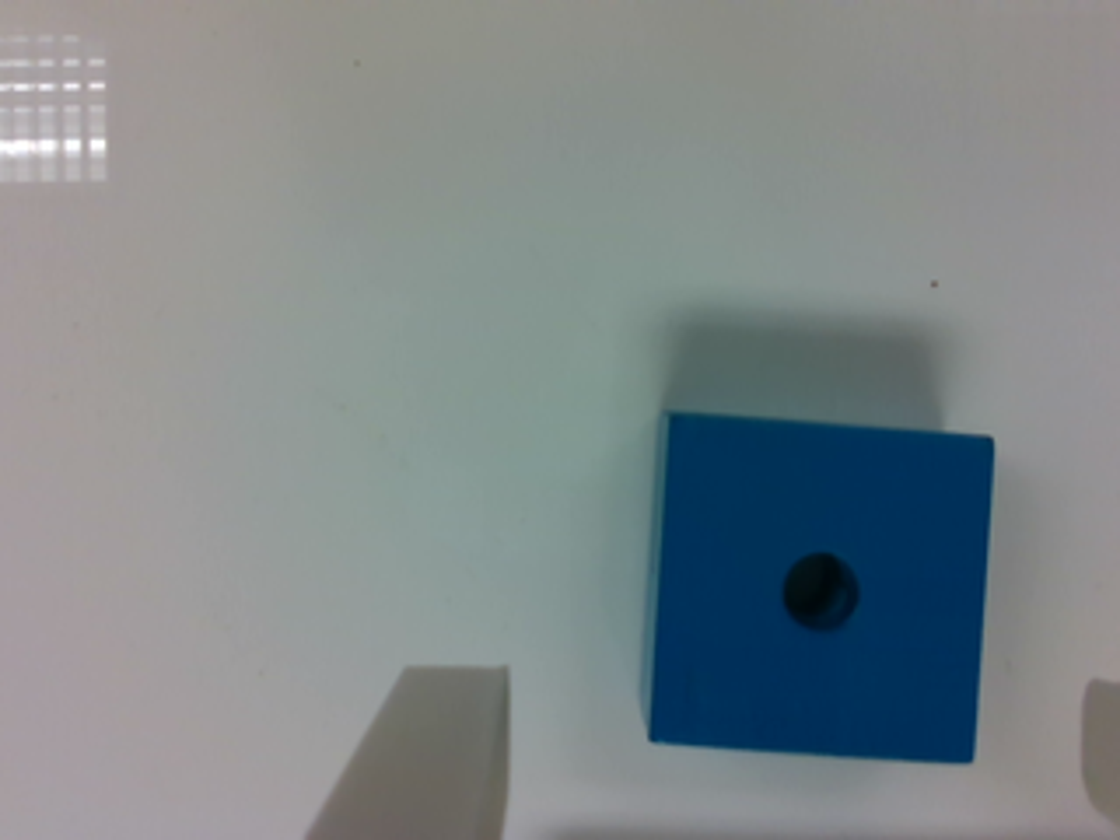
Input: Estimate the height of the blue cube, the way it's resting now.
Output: about 29 millimeters
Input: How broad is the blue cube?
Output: about 69 millimeters
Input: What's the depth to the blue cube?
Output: about 244 millimeters
